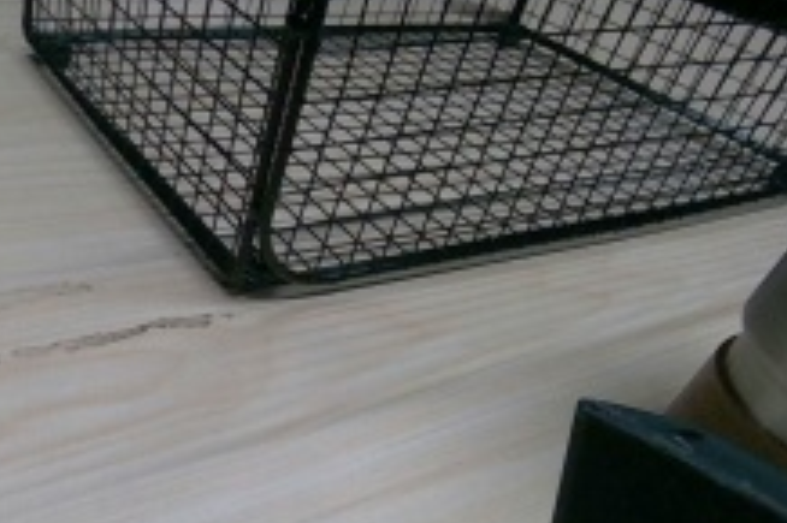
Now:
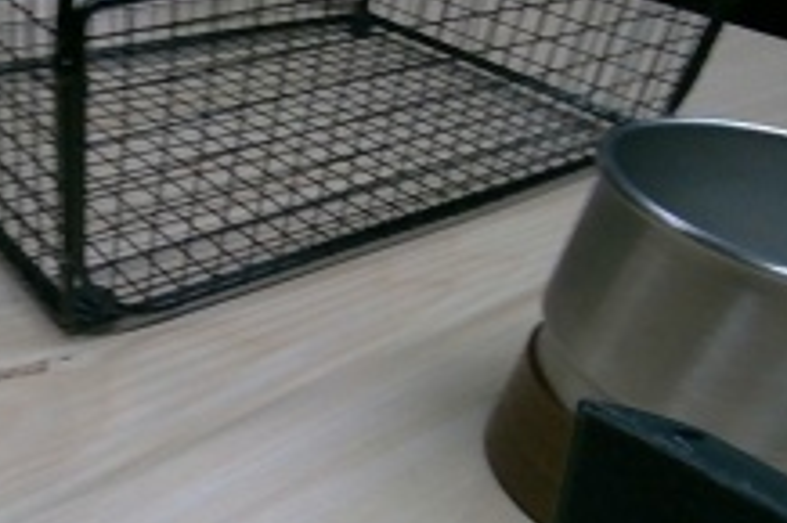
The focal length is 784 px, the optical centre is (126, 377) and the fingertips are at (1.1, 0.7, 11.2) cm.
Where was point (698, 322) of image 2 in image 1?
out of view
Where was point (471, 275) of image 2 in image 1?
[628, 292]
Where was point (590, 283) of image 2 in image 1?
out of view
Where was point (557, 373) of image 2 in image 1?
[755, 388]
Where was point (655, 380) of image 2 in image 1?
out of view
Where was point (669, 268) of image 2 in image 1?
out of view
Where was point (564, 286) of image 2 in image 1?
[779, 299]
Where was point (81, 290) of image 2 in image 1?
[258, 251]
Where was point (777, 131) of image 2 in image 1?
out of view
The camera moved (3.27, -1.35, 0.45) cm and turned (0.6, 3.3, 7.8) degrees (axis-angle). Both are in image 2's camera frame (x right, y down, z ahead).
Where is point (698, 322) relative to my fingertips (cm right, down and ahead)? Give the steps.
Same point in image 1: out of view, so can't triangulate
Depth ≈ 14.5 cm
Right of the camera = (x - centre x) × depth / focal length = (698 - 126) × 14.5 / 784 = 10.6 cm
Down from the camera = (y - centre y) × depth / focal length = (322 - 377) × 14.5 / 784 = -1.0 cm
From the fingertips = (right, down, depth) - fingertips = (10.6, -1.0, 14.5) - (1.1, 0.7, 11.2) = (9.5, -1.7, 3.3) cm
If I closed now, would that point be between the fingertips? no
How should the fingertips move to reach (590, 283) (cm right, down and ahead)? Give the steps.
Same point in image 1: out of view, so can't triangulate
Depth ≈ 16.5 cm
Right of the camera = (x - centre x) × depth / focal length = (590 - 126) × 16.5 / 784 = 9.8 cm
Down from the camera = (y - centre y) × depth / focal length = (283 - 377) × 16.5 / 784 = -2.0 cm
From the fingertips = (right, down, depth) - fingertips = (9.8, -2.0, 16.5) - (1.1, 0.7, 11.2) = (8.7, -2.7, 5.3) cm
If I closed now, would that point be between the fingertips? no
